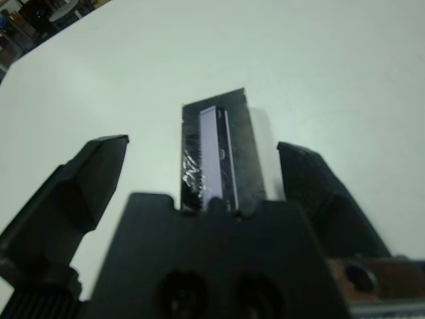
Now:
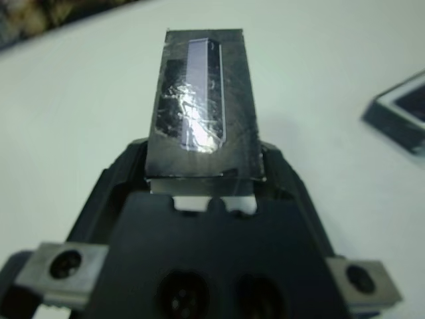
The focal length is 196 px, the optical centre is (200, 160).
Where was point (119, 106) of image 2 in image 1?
[172, 77]
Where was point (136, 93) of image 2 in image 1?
[189, 60]
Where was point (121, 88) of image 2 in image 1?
[174, 53]
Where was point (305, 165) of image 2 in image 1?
[405, 177]
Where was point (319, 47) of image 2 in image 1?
out of view
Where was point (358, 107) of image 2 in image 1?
out of view
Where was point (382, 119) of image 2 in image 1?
out of view
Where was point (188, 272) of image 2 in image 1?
on the gripper
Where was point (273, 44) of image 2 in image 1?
out of view
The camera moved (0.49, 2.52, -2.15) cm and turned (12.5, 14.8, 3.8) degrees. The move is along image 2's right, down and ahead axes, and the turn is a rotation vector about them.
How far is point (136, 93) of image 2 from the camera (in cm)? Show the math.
Same point in image 1: (189, 60)
Lens distortion: small
With the camera's turn undone = (189, 60) rotated by (-12.5, -14.8, -3.8) degrees = (134, 108)
Shift in y = 108 − 93 = 15 px
Pixels from centre = 108 − 160 = -52 px
Depth = (focal length × move down − pixels from centre × move ahead) ÷ shift = (196 × 2.52 − (-52) × (-2.15)) ÷ 15 = (493.92 − 111.8) ÷ 15 = 382.12 ÷ 15 = 25.5 cm
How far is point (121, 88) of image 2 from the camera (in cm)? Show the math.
Same point in image 1: (174, 53)
Lens distortion: small
With the camera's turn undone = (174, 53) rotated by (-12.5, -14.8, -3.8) degrees = (118, 102)
Shift in y = 102 − 88 = 14 px
Pixels from centre = 102 − 160 = -58 px
Depth = (focal length × move down − pixels from centre × move ahead) ÷ shift = (196 × 2.52 − (-58) × (-2.15)) ÷ 14 = (493.92 − 124.7) ÷ 14 = 369.22 ÷ 14 = 26.4 cm
